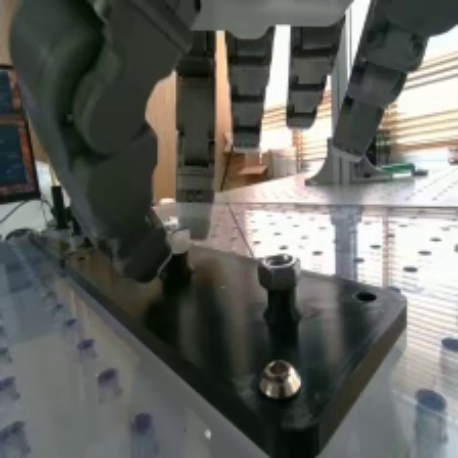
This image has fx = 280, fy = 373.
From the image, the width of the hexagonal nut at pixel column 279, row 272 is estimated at 0.5 in.
